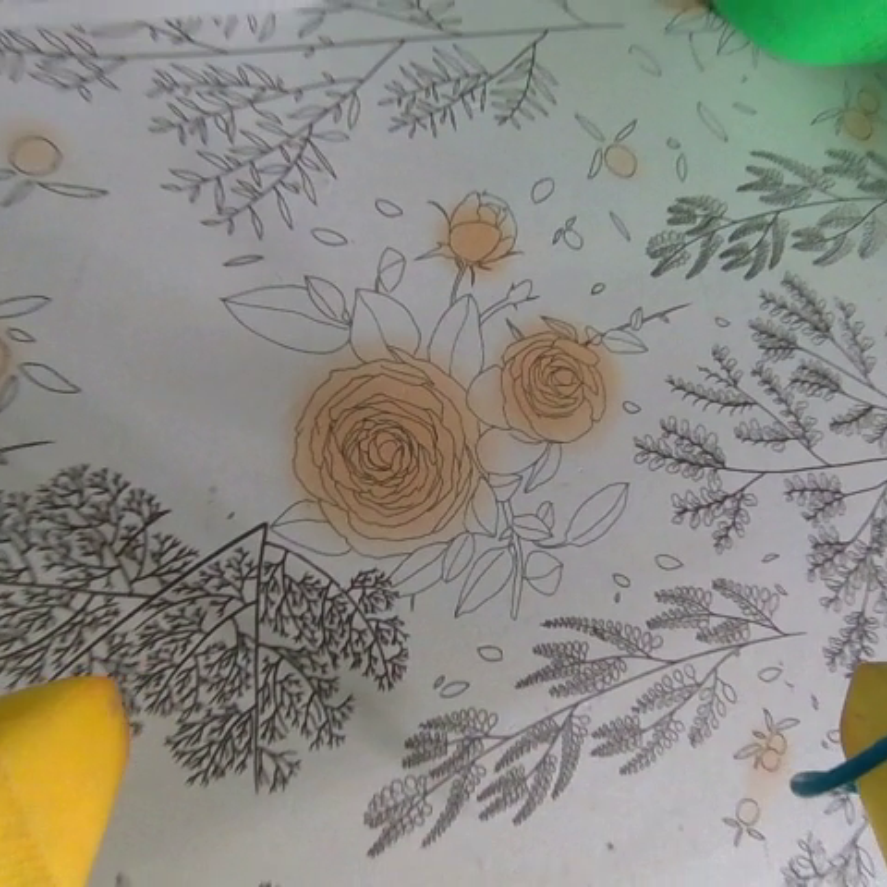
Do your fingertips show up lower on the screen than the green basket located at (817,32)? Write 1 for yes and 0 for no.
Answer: 1
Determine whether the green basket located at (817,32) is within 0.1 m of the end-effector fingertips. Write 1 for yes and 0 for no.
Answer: 0
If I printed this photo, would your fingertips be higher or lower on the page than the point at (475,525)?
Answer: lower
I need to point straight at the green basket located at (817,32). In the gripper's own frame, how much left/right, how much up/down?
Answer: right: 0.090 m, then up: 0.088 m
